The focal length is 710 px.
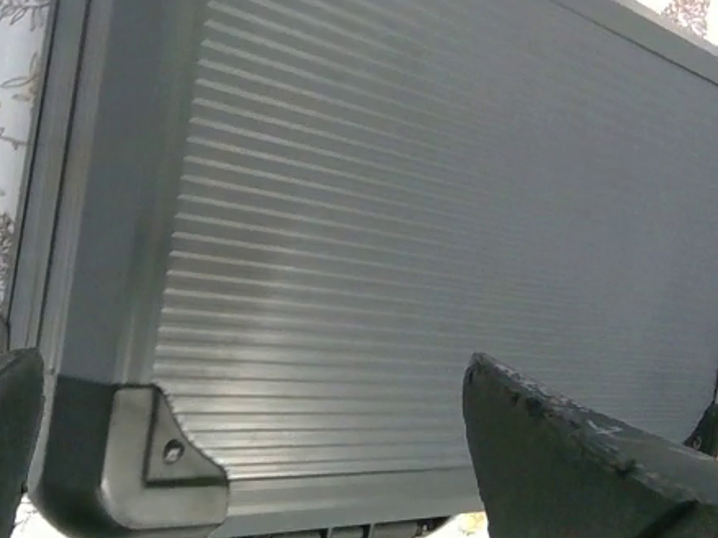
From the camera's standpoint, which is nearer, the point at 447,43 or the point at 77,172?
the point at 77,172

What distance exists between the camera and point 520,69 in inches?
9.78

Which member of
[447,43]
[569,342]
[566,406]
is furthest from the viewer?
[569,342]

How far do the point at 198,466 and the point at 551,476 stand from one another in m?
0.110

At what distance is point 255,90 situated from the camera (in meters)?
0.187

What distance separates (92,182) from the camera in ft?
0.557

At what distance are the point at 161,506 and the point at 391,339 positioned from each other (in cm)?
8.8

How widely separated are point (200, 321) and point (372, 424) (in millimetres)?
72

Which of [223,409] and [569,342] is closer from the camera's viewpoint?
[223,409]

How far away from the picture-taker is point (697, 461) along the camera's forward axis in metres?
0.095

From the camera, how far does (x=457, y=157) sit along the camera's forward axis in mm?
235

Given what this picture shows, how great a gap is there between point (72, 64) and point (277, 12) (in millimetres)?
62

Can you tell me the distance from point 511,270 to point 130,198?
0.467 feet

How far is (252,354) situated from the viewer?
0.642ft

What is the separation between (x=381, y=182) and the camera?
0.217 m

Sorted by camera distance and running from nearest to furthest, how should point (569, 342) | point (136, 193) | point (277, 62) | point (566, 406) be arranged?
point (566, 406)
point (136, 193)
point (277, 62)
point (569, 342)

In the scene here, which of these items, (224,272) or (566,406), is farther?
(224,272)

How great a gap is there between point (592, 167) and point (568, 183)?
0.015 m

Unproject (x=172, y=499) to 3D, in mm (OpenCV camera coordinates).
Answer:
(-50, 62, 182)

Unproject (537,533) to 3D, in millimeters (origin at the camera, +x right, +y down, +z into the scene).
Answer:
(27, 41, 112)

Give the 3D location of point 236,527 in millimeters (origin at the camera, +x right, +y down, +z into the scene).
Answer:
(-36, 75, 201)

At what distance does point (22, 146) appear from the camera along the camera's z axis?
0.239 m

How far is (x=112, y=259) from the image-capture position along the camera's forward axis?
170mm
